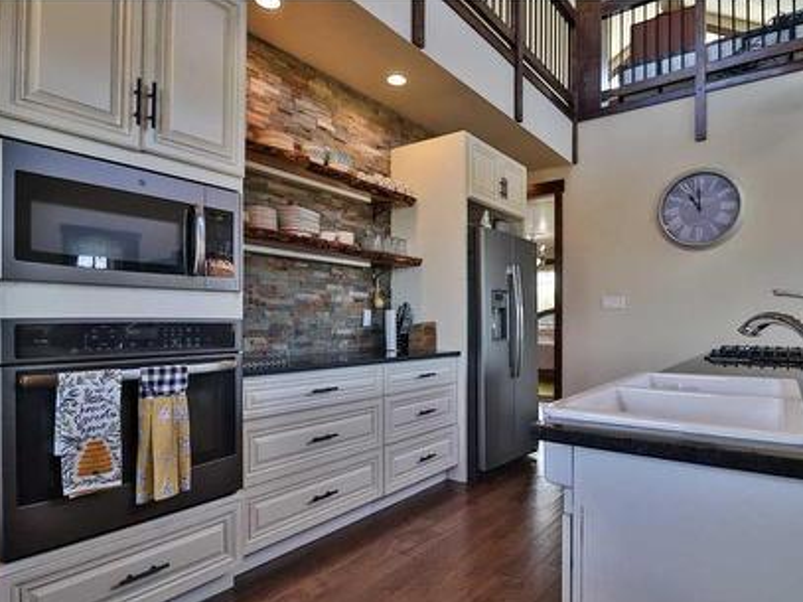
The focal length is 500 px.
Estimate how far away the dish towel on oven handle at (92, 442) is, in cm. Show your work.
Endpoints: (88, 370), (87, 494)
True size ≈ 37.7 cm
Apparent size = √((88 − 87)² + (494 − 370)²) = 124 px
Depth = focal length × true size / apparent size = 500 × 37.7 / 124 = 152.0 cm
